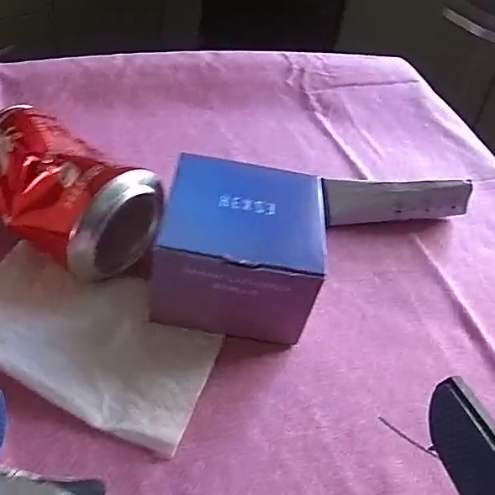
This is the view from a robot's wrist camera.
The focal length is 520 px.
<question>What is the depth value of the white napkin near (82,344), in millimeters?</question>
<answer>236 millimeters.</answer>
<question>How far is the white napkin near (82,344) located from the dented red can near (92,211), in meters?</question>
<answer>0.063 meters.</answer>
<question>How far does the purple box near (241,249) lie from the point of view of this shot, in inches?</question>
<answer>8.9 inches.</answer>
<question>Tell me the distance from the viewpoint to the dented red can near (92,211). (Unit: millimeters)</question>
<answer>232 millimeters.</answer>
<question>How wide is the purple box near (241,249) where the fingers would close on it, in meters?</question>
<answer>0.075 meters.</answer>
